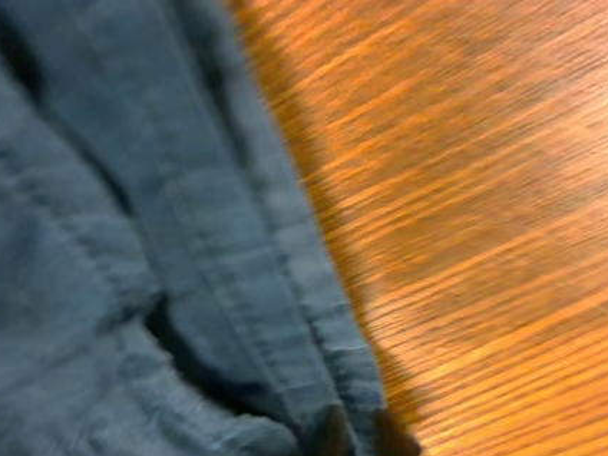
the fabric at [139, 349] horizontal side vs hand: left
Image up/down needed from the tool axis for the fabric: up
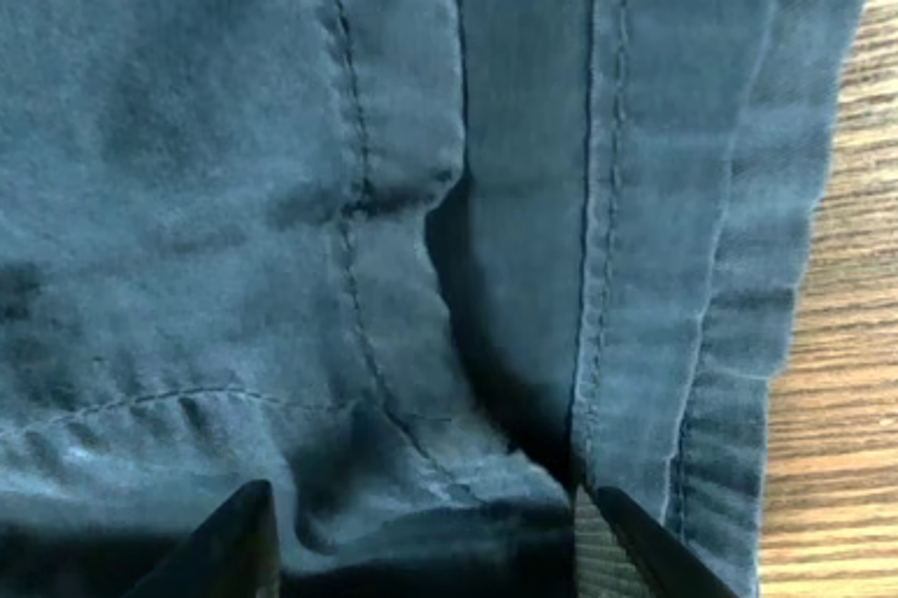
the fabric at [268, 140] horizontal side vs hand: left
Image up/down needed from the tool axis for the fabric: up
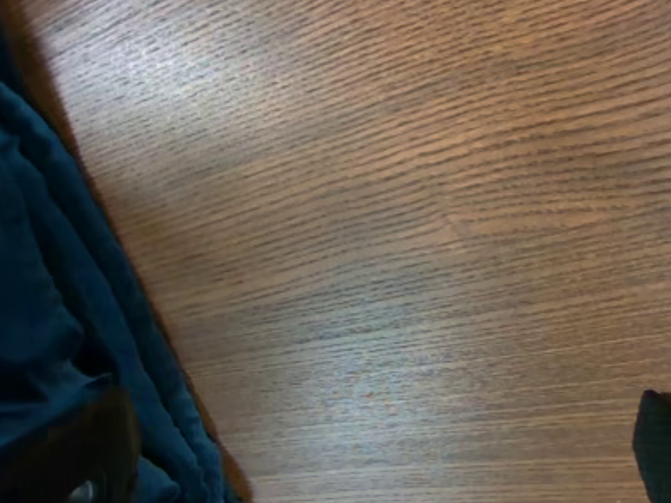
the navy cloth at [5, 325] horizontal side vs hand: left
